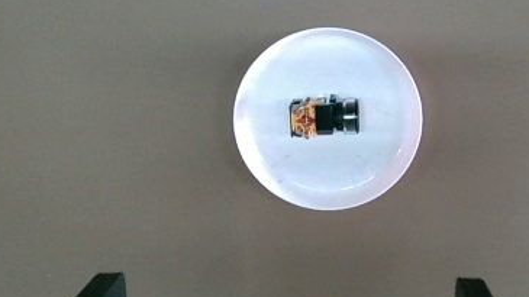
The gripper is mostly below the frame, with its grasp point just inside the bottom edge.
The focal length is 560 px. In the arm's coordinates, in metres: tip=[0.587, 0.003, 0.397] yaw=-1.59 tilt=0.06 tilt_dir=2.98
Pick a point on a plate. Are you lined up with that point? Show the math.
Plate: pixel (334, 171)
Spot straight below the gripper: (321, 77)
Offset right in the image: about 0.012 m
Offset up in the image: about -0.097 m
Image right, in the arm's axes = (cos(yaw), sin(yaw)) = (cos(-1.59), sin(-1.59)) = (-0.019, -1.000)
Image up, in the arm's axes = (-sin(yaw), cos(yaw)) = (1.000, -0.019)
Move = offset right * image right + offset up * image up = 0.012 * (-0.019, -1.000) + (-0.097) * (1.000, -0.019) = (-0.097, -0.010) m
New position = tip + move = (0.587, 0.003) + (-0.097, -0.010) = (0.490, -0.007) m
Distance to move = sqrt((-0.097)^2 + (-0.010)^2) = 0.098 m
Lined up (within 0.02 m)? 0.098 >= 0.02, so no
